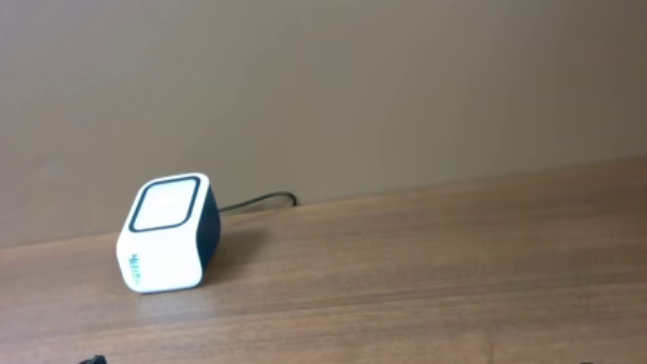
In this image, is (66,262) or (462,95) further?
(66,262)

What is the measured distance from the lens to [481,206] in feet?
1.778

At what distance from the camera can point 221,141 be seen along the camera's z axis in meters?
0.630

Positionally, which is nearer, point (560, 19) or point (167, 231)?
point (167, 231)

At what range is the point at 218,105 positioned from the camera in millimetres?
611

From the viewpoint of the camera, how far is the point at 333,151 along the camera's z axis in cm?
62.1

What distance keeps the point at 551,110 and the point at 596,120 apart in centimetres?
5.8

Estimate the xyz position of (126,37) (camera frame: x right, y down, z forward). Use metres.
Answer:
(-0.236, -0.173, 0.588)

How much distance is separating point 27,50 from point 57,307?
320mm

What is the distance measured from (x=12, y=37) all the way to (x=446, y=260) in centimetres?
58.0

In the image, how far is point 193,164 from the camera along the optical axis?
0.647 metres

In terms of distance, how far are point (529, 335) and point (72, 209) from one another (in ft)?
2.055

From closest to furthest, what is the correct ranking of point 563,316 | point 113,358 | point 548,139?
point 563,316
point 113,358
point 548,139

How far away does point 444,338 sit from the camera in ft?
1.173

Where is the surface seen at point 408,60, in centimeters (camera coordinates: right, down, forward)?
(10.1, -14.3, 56.7)

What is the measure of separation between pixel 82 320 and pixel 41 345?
4.2cm

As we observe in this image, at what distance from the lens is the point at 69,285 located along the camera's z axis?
0.568 m

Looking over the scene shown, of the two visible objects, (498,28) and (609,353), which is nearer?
(609,353)

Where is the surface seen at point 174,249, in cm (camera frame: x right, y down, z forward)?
(-15.2, 6.9, 48.8)

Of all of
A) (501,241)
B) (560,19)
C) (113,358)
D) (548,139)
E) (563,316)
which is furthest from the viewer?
(548,139)

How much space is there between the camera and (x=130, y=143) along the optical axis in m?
0.642

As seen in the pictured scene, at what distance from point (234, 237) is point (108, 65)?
264 mm

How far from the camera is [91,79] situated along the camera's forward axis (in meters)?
0.613
